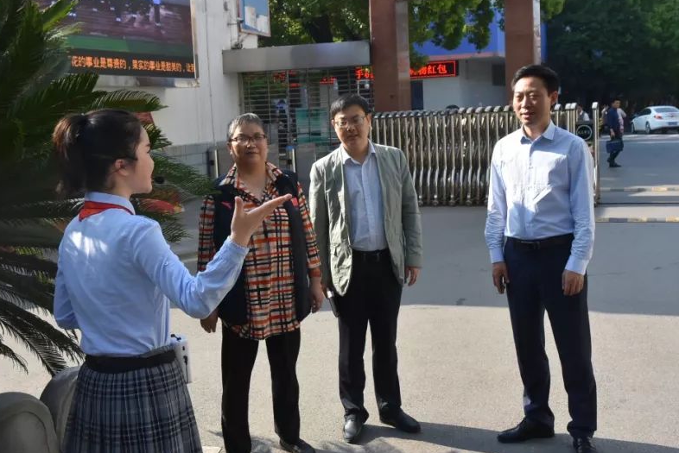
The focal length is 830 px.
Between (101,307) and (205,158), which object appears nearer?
(101,307)

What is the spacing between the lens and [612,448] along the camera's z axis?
4139 mm

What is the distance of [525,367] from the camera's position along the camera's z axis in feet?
13.9

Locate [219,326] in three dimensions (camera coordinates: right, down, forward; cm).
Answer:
(-97, 81, 675)

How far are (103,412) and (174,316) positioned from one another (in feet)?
15.2

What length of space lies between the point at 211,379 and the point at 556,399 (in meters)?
2.16

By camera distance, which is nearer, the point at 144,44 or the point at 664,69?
the point at 144,44

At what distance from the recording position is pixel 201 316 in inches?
95.1

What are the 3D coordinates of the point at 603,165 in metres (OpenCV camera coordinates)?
(6.71, -1.56, 21.16)

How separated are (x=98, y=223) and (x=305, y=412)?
8.48 feet

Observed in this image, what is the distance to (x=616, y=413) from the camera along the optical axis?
15.0 ft

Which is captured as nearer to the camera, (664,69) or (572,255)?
(572,255)

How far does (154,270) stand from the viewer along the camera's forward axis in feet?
7.90

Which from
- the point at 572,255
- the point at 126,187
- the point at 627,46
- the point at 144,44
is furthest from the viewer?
the point at 627,46

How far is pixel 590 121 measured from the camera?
516 inches

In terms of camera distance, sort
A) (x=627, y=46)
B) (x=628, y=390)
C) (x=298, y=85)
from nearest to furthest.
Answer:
(x=628, y=390) < (x=298, y=85) < (x=627, y=46)

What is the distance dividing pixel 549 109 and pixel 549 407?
162 cm

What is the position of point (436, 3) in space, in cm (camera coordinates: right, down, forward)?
(265, -609, 2244)

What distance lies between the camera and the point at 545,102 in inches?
158

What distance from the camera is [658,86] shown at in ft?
149

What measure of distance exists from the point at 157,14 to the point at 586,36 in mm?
29704

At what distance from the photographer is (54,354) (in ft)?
12.4

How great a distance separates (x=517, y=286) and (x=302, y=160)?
12.8m
